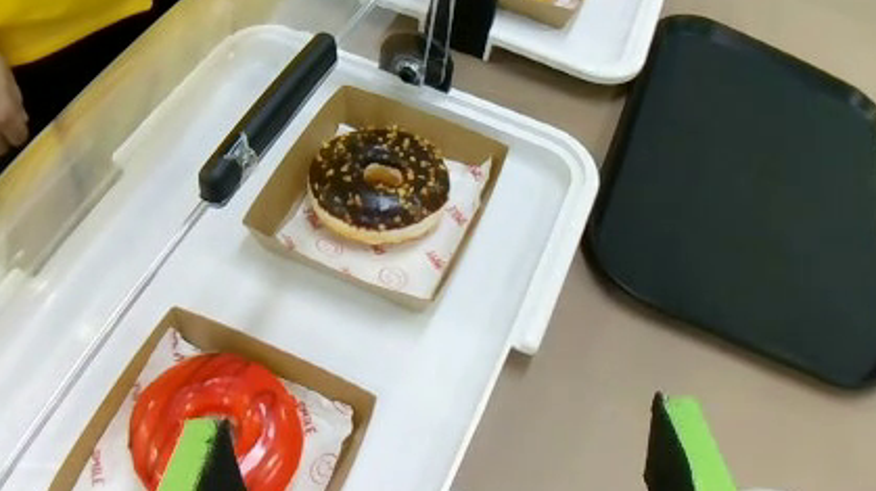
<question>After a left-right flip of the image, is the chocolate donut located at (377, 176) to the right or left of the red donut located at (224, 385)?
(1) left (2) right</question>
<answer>1</answer>
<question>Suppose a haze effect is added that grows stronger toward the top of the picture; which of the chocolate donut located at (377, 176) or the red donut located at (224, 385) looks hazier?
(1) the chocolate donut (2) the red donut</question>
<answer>1</answer>
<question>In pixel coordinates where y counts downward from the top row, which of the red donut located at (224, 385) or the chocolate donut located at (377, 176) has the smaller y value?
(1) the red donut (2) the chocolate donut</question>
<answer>2</answer>
